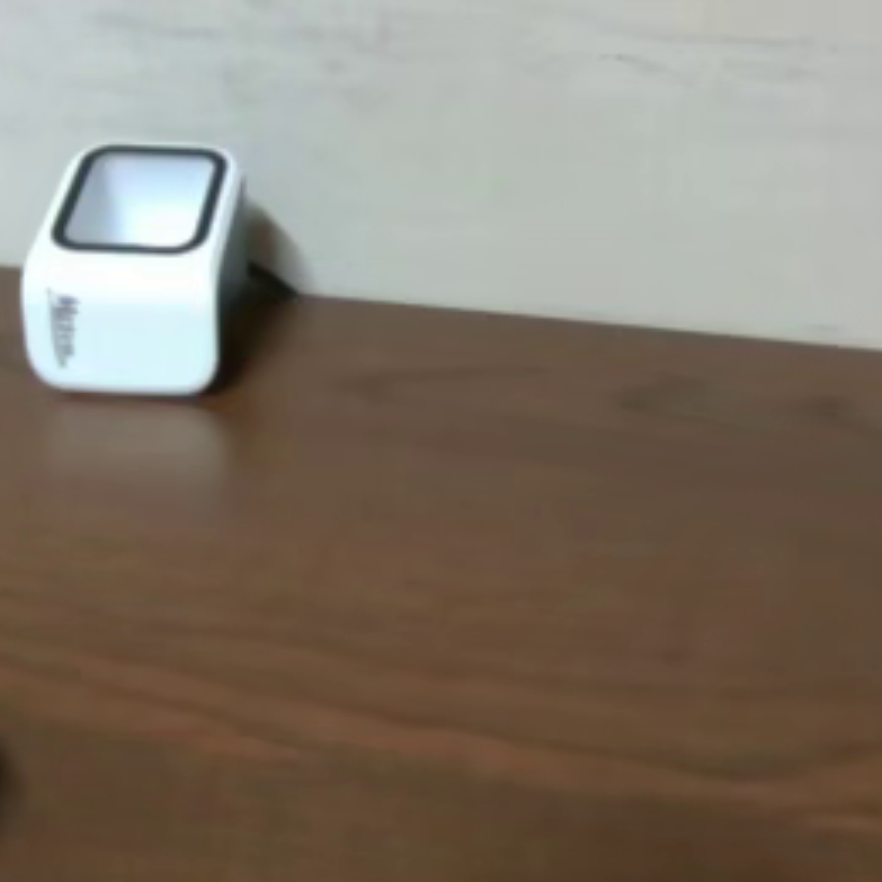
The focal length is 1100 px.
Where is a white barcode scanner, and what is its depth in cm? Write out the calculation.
Position in the image: (133, 278)
Edge pixels: (29, 263), (245, 274)
Size in pixels = sqrt((245 - 29)^2 + (274 - 263)^2) = 216 px
Physical size: about 9.4 cm
Distance = focal length * physical size / size in pixels = 1100 * 9.4 / 216 = 47.9 cm
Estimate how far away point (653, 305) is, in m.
0.596
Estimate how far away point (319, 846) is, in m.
0.296
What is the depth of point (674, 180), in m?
0.560
